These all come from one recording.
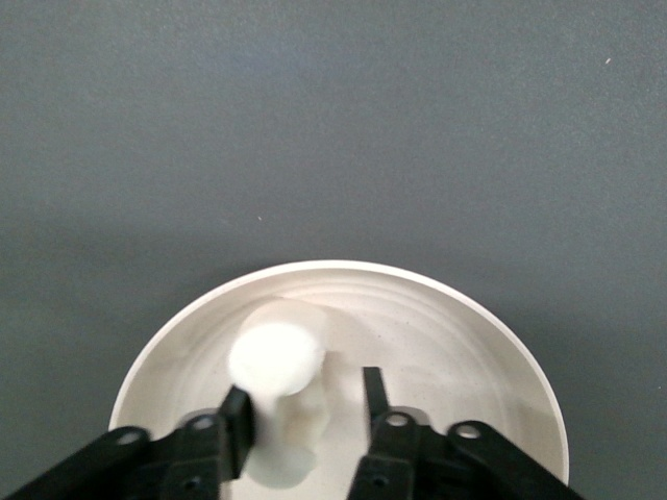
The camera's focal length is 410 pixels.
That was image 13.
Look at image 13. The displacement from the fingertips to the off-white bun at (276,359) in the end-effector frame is 1 centimeter left, 3 centimeters up and 2 centimeters back.
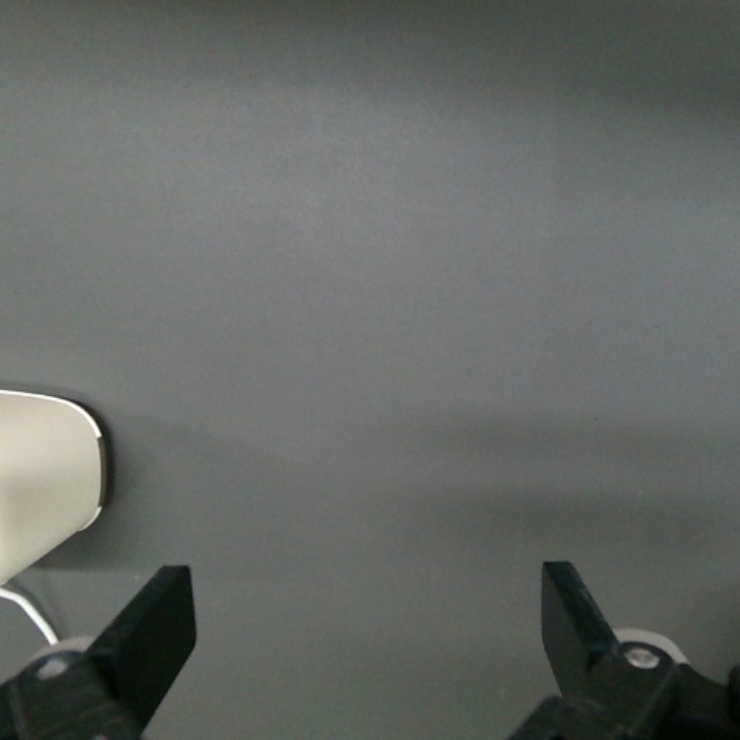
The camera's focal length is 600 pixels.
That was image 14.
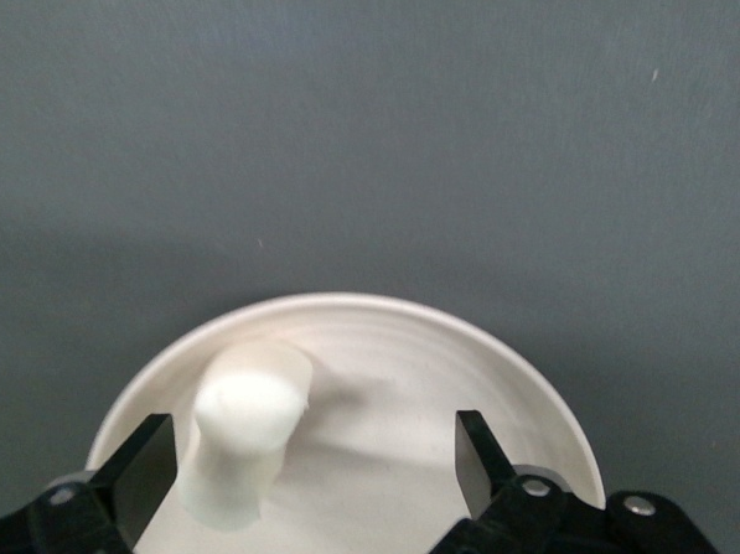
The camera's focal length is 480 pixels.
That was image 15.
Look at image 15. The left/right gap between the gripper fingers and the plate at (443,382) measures 5 centimeters right.
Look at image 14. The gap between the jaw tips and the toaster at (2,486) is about 40 centimeters.
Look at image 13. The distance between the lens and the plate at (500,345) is 17 centimeters.
